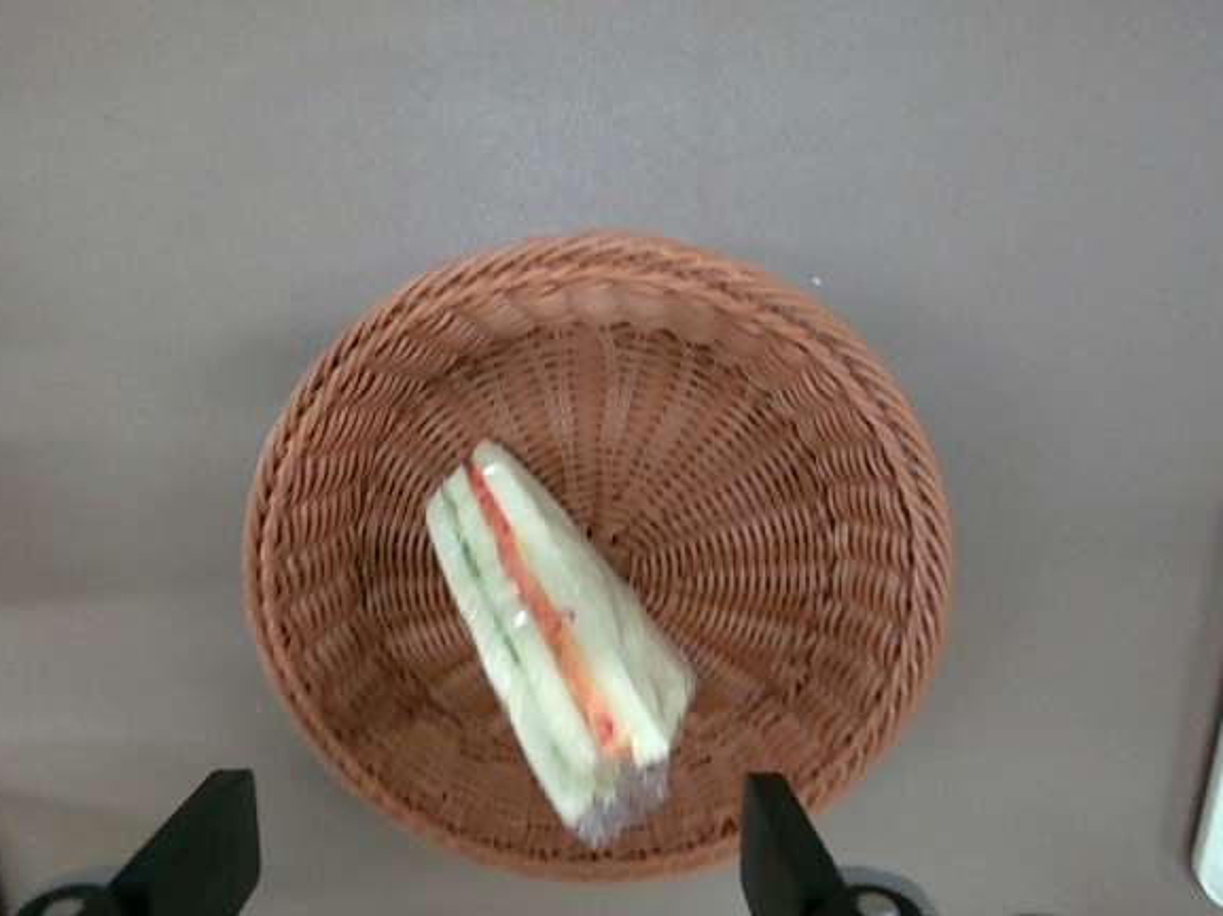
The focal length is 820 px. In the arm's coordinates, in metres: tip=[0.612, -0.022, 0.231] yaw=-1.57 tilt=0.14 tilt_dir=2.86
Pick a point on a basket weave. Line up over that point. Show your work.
Basket weave: at (738, 454)
Spot straight below the gripper: (549, 527)
Offset right in the image ≈ 0.081 m
Offset up in the image ≈ 0.017 m
Image right, in the arm's axes = (cos(yaw), sin(yaw)) = (cos(-1.57), sin(-1.57)) = (0.001, -1.000)
Image up, in the arm's axes = (-sin(yaw), cos(yaw)) = (1.000, 0.001)
Move = offset right × image right + offset up × image up = 0.081 × (0.001, -1.000) + 0.017 × (1.000, 0.001) = (0.017, -0.081) m
Goal = tip + move = (0.612, -0.022) + (0.017, -0.081) = (0.629, -0.103) m
Distance to move = √(0.017² + (-0.081)²) = 0.083 m
Lined up already (within 0.02 m)? 0.083 ≥ 0.02, so no
